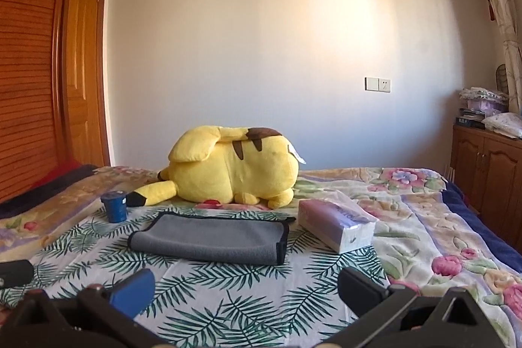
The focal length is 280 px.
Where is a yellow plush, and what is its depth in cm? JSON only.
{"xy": [245, 165], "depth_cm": 76.4}
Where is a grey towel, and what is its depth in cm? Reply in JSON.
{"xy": [232, 240], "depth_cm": 52.0}
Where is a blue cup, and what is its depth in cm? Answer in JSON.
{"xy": [115, 203], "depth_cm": 61.0}
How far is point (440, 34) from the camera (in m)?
1.241
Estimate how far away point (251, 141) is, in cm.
77.8
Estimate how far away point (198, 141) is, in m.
0.754
